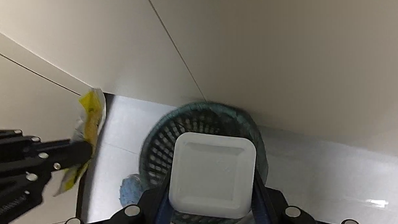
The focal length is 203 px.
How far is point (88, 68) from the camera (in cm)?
40.3
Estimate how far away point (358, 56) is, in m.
0.149
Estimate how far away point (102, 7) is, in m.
0.168
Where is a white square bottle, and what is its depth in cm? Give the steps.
Pixel: (213, 174)
Edge pixels: (171, 171), (253, 180)
Size in the image = sqrt((253 - 171)**2 + (180 - 171)**2) = 82 px
True size ~ 4.0 cm
Distance from the camera = focal length * true size / size in the image = 203 * 4.0 / 82 = 9.9 cm
